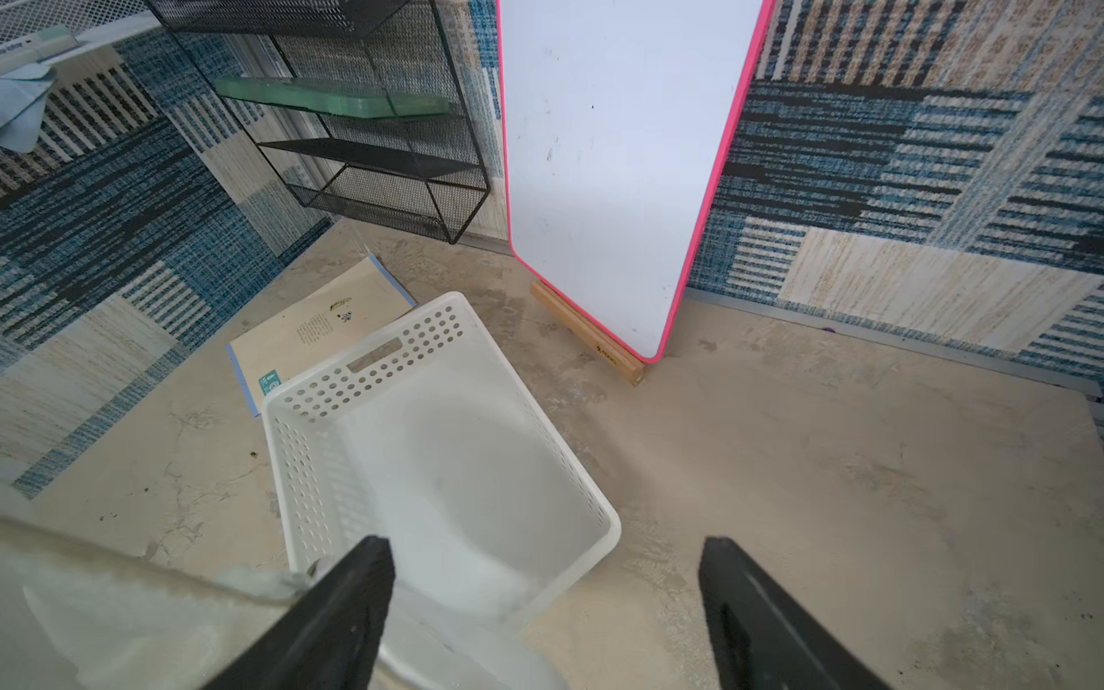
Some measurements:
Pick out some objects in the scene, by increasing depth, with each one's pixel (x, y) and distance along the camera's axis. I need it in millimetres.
whiteboard with pink frame: [620, 118]; 334 mm
wooden stand: [629, 366]; 439 mm
white plastic basket: [421, 435]; 483 mm
beige cardboard envelope: [364, 298]; 641 mm

